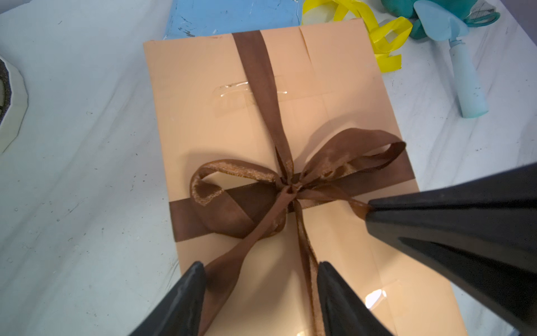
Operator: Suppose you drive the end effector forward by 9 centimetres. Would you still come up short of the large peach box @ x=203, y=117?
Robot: No.
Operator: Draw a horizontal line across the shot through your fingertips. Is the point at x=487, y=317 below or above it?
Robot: The point at x=487, y=317 appears below the fingertips in the shot.
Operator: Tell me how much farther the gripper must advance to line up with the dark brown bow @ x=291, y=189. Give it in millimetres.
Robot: Close to 29 millimetres.
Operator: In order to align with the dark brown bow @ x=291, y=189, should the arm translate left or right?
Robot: Confirmed: right.
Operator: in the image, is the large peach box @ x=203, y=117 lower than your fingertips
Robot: No.
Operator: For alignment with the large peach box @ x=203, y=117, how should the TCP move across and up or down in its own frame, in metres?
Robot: It's 0.038 metres left and 0.061 metres up.
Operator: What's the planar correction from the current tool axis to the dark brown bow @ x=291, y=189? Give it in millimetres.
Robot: Shift 16 millimetres right and 28 millimetres up.
